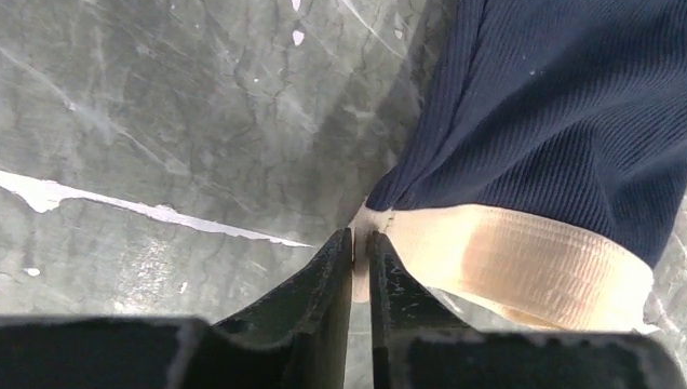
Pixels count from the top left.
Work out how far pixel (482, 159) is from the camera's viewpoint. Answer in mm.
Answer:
About 159 mm
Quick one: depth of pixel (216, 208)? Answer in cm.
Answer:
About 16.3 cm
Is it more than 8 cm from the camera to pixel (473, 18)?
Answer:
Yes
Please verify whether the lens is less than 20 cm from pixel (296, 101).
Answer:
Yes
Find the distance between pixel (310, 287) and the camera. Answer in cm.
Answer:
About 9.5 cm
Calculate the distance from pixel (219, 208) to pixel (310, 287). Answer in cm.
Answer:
About 7.7 cm
